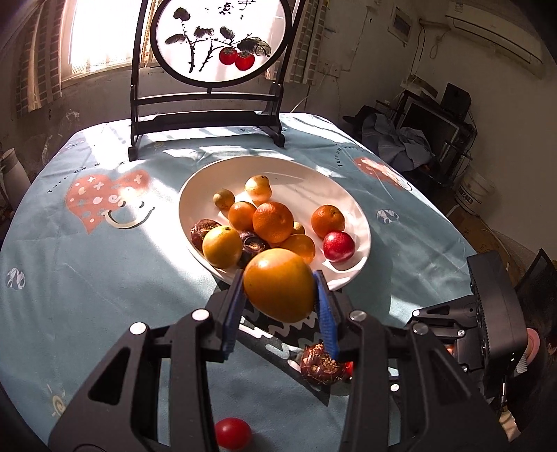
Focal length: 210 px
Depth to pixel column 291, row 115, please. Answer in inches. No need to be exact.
approx. 28 in
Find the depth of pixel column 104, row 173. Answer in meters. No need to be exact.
approx. 0.28 m
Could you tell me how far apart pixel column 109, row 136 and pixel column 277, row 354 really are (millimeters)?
approx. 591 mm
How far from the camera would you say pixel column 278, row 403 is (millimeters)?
approx. 134 mm
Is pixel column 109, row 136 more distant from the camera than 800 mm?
no
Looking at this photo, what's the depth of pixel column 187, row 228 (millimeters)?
approx. 220 mm
